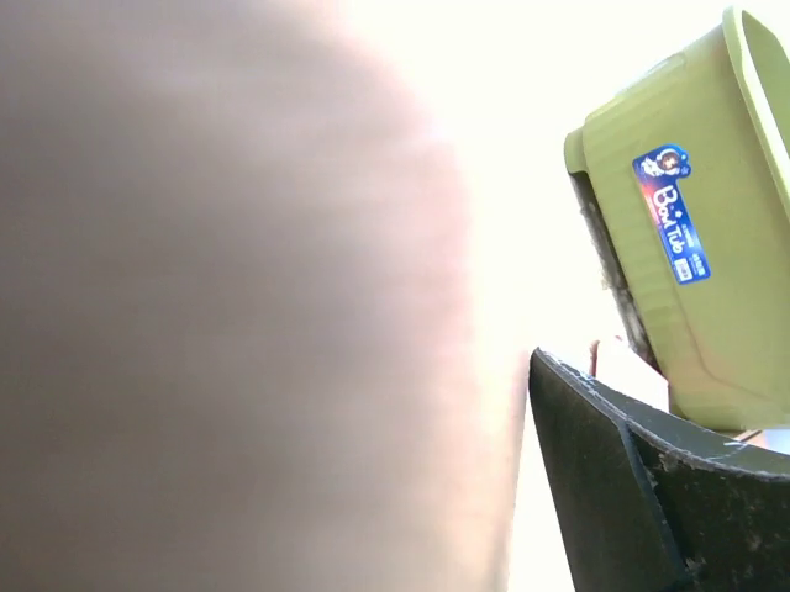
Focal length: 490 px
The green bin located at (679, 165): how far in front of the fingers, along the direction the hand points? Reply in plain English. In the pointing direction, the distance still to close between the jaws and the green bin located at (679, 165) is 266mm.
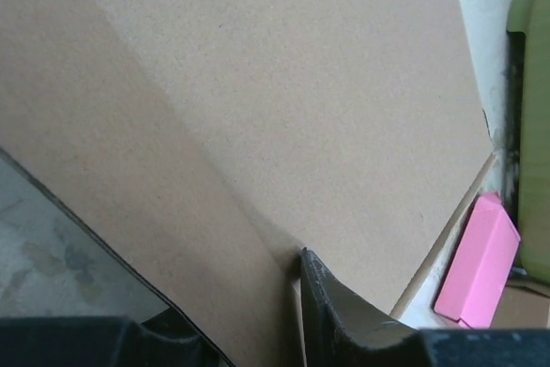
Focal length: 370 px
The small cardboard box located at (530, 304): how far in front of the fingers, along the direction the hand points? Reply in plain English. In the pointing direction, the distance still to close between the jaws and the small cardboard box located at (530, 304) is 104mm.
